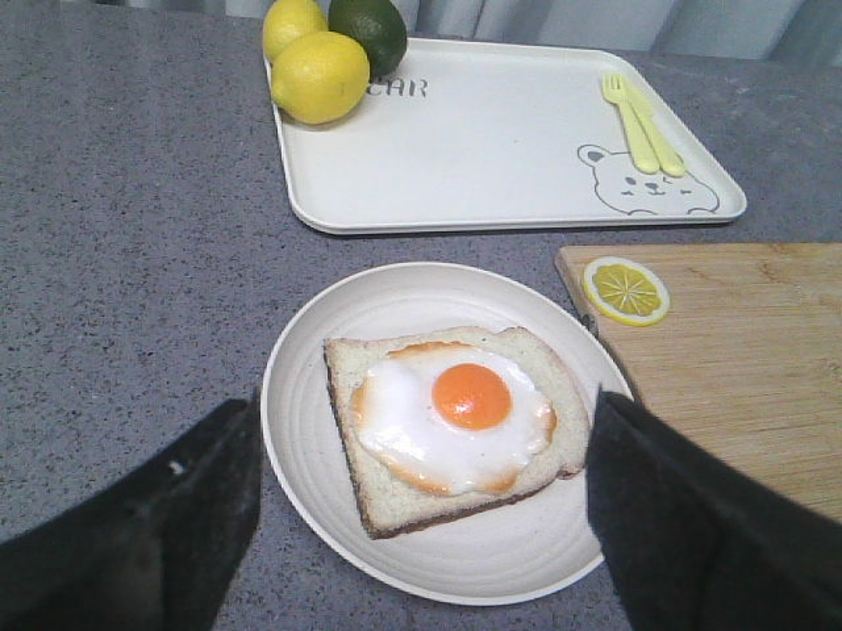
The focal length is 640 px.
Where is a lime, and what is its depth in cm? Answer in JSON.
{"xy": [372, 23], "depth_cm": 53.4}
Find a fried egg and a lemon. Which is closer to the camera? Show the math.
Fried egg: at (449, 413), depth ~ 32.7 cm
Lemon: at (621, 285), depth ~ 43.3 cm
Compare the depths: 32.7 < 43.3
Closer to the camera: fried egg
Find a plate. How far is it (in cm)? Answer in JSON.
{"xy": [516, 552], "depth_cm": 31.0}
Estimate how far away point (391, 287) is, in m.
0.392
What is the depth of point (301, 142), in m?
0.496
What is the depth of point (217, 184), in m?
0.448
